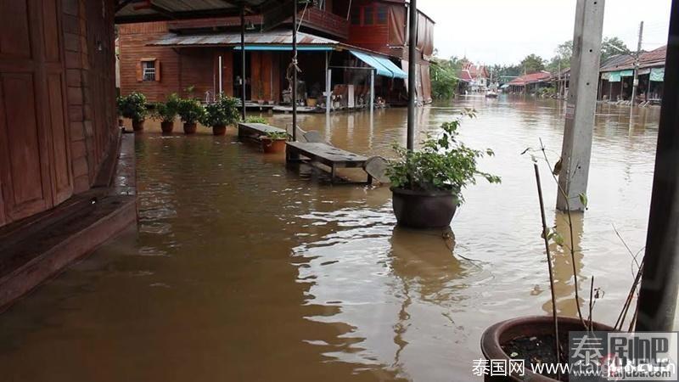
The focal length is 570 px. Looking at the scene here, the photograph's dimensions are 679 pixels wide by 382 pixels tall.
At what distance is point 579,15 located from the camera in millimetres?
6824

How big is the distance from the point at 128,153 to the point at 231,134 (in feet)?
24.3

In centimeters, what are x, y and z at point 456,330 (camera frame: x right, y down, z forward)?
(79, 94, 383)

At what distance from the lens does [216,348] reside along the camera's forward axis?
3.49m

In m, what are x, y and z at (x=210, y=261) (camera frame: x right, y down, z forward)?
(-1.17, 0.64, 5.16)

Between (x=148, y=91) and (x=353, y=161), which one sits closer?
(x=353, y=161)

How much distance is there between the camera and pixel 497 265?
17.3 feet

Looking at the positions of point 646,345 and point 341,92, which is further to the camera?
point 341,92

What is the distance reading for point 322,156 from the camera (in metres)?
9.26

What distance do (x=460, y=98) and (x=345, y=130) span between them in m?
48.4

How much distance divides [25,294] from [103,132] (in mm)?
5501

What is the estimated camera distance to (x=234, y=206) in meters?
7.39

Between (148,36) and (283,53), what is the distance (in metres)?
7.56

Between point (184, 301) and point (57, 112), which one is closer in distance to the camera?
point (184, 301)

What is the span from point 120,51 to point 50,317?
95.8 ft

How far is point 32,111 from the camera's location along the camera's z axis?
5.02m

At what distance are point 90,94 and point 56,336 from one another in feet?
12.3

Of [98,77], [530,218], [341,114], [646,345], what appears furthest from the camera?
[341,114]

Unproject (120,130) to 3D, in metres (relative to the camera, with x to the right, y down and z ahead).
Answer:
(-5.34, -1.48, 13.92)

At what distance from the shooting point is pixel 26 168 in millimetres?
4910

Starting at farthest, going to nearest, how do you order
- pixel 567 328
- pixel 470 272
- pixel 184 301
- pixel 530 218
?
pixel 530 218 → pixel 470 272 → pixel 184 301 → pixel 567 328

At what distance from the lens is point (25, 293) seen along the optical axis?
13.5 feet

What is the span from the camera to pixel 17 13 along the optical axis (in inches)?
188
